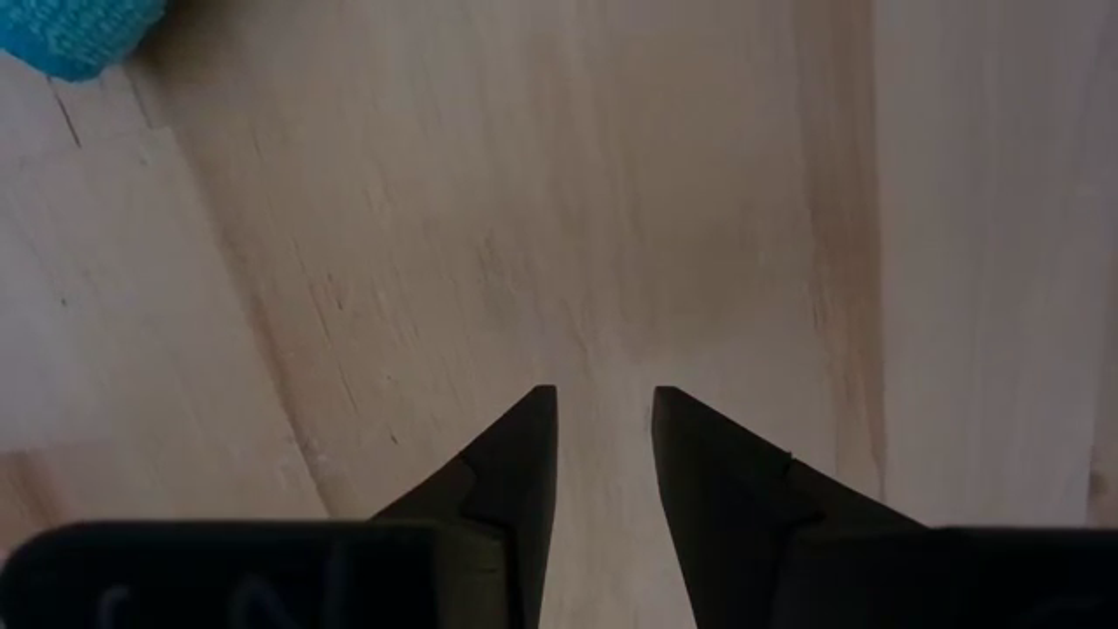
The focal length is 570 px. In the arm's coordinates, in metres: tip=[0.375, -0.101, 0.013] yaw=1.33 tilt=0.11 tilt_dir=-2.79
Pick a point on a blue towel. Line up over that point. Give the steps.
Blue towel: pixel (72, 35)
Going straight down, the gripper lands at: (614, 386)
Offset right in the picture ≈ -0.088 m
Offset up in the picture ≈ 0.067 m
Picture right, in the arm's axes = (cos(yaw), sin(yaw)) = (cos(1.33), sin(1.33)) = (0.238, 0.971)
Picture up, in the arm's axes = (-sin(yaw), cos(yaw)) = (-0.971, 0.238)
Move = offset right × picture right + offset up × picture up = -0.088 × (0.238, 0.971) + 0.067 × (-0.971, 0.238) = (-0.086, -0.070) m
Target = tip + move = (0.375, -0.101) + (-0.086, -0.070) = (0.289, -0.171) m
Distance to move = √((-0.086)² + (-0.070)²) = 0.111 m
Already lined up (within 0.02 m)? 0.111 ≥ 0.02, so no
